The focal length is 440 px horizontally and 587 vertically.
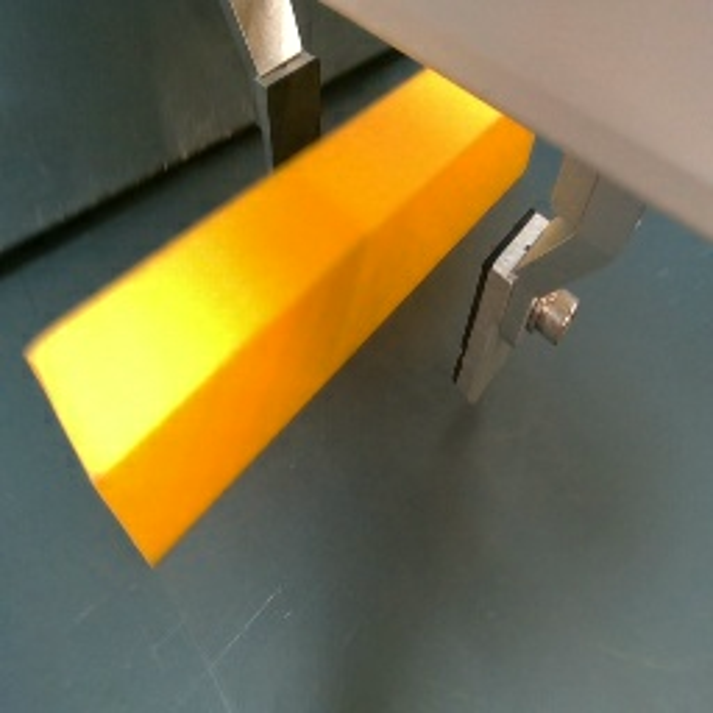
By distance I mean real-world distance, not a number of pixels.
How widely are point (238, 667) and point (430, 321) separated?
103 millimetres

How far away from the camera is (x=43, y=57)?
0.158m

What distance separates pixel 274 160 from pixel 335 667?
0.116m

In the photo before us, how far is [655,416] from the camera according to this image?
14.2 cm

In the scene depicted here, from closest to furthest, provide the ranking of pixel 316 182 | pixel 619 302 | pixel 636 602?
pixel 636 602 → pixel 316 182 → pixel 619 302

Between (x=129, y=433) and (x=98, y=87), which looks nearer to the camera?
(x=129, y=433)

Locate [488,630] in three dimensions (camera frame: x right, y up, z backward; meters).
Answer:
(0.036, -0.051, -0.109)

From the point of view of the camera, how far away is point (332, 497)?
0.414 feet

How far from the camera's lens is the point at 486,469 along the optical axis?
132 millimetres

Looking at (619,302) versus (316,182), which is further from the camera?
(619,302)

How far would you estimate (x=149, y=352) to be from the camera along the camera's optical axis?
0.105m

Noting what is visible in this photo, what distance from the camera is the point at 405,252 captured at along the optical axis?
150 millimetres

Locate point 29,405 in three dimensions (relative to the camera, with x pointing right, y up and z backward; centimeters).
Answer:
(-10.3, -1.1, -13.9)

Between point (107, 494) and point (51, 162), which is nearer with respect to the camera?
point (107, 494)

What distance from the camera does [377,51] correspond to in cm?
24.8

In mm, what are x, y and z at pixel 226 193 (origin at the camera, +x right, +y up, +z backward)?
(-54, 56, -195)

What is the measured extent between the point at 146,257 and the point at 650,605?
0.188 m

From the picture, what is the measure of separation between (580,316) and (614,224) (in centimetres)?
9.3

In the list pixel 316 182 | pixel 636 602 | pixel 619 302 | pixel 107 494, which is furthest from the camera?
pixel 619 302

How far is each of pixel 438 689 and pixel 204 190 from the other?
0.172m

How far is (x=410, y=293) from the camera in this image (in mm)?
167

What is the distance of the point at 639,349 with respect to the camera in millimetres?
156

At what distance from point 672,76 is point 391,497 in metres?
0.098
